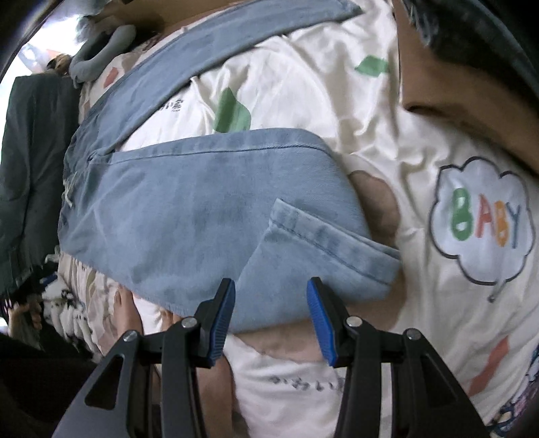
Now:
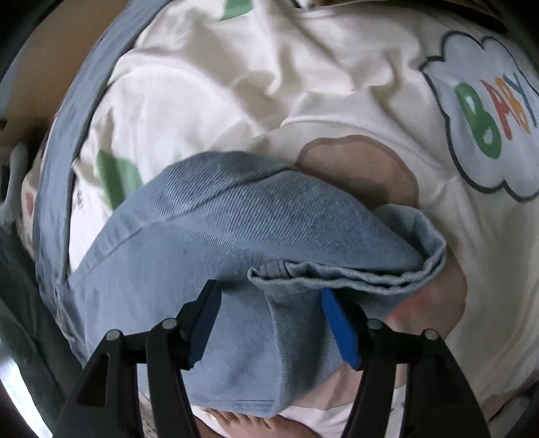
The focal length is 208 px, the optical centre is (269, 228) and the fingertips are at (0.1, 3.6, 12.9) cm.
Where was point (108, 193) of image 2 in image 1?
[218, 119]
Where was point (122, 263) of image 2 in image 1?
[198, 164]
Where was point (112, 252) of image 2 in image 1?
[194, 154]
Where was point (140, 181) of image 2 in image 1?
[248, 127]
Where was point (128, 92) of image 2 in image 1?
[269, 66]
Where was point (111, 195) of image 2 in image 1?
[219, 121]
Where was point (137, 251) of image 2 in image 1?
[217, 163]
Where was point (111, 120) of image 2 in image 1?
[245, 74]
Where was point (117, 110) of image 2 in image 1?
[254, 71]
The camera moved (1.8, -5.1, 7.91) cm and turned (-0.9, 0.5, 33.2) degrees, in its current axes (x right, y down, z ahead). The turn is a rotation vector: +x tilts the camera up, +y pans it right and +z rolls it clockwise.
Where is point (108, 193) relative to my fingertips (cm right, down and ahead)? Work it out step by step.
Match in image 1: (218, 119)
Lens distortion: too large to triangulate
Estimated depth ≈ 14.6 cm
Right of the camera ≈ -14.8 cm
Down from the camera ≈ -3.2 cm
From the fingertips = (right, down, depth) − fingertips = (-14.8, -3.2, 14.6) − (0.1, 3.6, 12.9) = (-14.9, -6.8, 1.7) cm
Would the fingertips close on that exact spot? no
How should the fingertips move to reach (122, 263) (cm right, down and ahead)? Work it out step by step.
Match in image 1: (198, 164)
Lens distortion: too large to triangulate
Estimated depth ≈ 14.9 cm
Right of the camera ≈ -13.1 cm
Down from the camera ≈ 3.2 cm
From the fingertips = (right, down, depth) − fingertips = (-13.1, 3.2, 14.9) − (0.1, 3.6, 12.9) = (-13.2, -0.4, 2.0) cm
Would the fingertips close on that exact spot? no
